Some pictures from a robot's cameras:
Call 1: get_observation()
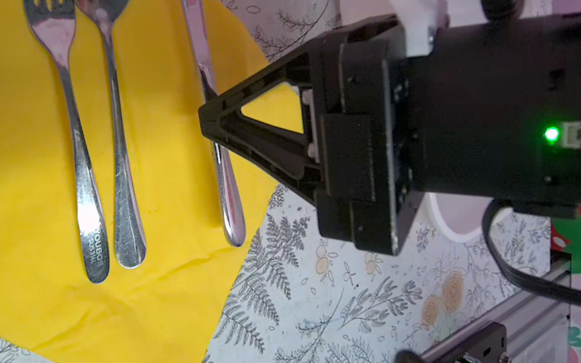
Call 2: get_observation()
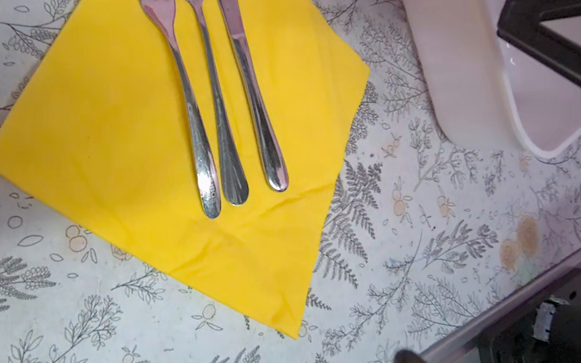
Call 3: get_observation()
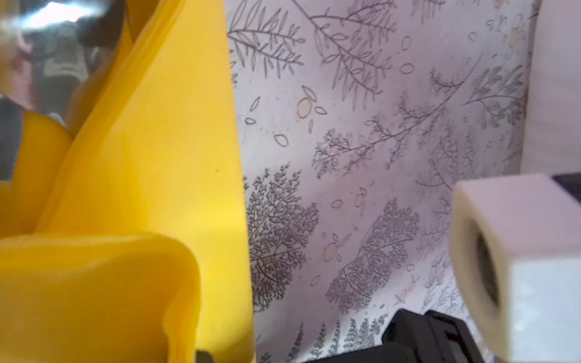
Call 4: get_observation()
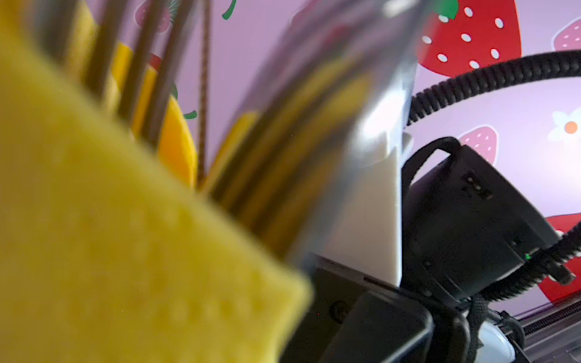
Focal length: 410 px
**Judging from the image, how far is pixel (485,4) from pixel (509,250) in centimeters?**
~60.2 centimetres

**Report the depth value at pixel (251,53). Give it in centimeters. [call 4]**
~70.6 centimetres

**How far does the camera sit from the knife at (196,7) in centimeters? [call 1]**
~21.9 centimetres

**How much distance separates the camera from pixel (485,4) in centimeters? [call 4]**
~71.1 centimetres

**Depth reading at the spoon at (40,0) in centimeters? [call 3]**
~7.2 centimetres

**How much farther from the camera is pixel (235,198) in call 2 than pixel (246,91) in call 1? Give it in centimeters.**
6.9 centimetres

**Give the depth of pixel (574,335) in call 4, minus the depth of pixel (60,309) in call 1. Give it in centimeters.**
57.9 centimetres

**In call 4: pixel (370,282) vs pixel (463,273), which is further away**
pixel (463,273)

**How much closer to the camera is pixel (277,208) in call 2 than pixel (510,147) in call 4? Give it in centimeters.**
47.4 centimetres

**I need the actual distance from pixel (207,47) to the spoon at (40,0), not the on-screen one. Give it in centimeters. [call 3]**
~4.3 centimetres

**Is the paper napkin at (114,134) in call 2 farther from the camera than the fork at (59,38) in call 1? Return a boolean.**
true

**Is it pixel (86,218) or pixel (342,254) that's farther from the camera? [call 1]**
pixel (342,254)

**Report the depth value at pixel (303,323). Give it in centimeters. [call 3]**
~20.5 centimetres

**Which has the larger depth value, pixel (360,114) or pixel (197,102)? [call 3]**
pixel (360,114)

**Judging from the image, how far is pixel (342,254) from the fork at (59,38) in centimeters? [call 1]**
~24.8 centimetres

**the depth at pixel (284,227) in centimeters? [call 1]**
~29.2 centimetres

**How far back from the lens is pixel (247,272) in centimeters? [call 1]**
~27.2 centimetres

